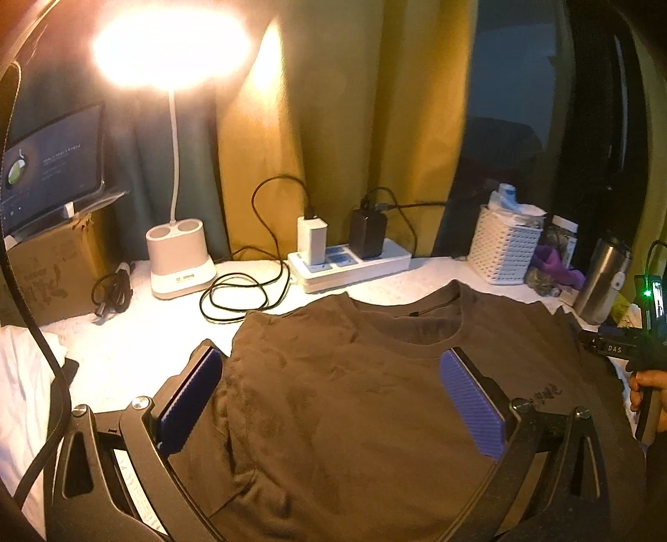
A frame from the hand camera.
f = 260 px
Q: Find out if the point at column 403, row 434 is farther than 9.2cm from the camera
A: yes
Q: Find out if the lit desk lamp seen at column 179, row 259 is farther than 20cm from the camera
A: yes
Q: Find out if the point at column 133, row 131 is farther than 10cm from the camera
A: yes
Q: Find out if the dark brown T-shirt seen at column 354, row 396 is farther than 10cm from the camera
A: yes
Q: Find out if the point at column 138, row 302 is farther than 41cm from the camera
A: no
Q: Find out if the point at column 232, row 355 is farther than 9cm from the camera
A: yes
